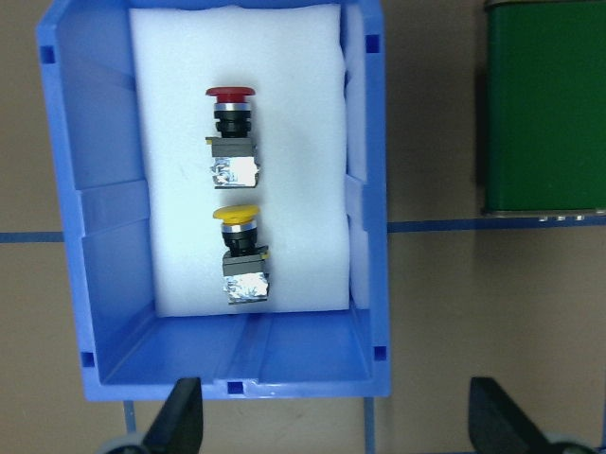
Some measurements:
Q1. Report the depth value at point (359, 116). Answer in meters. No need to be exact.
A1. The distance from the camera to point (359, 116) is 0.28 meters.

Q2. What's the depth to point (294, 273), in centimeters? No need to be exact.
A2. Point (294, 273) sits 38 centimeters from the camera.

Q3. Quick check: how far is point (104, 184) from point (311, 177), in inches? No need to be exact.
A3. The distance of point (104, 184) from point (311, 177) is about 6 inches.

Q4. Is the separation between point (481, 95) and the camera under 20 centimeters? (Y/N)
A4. N

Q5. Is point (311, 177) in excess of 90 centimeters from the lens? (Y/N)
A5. N

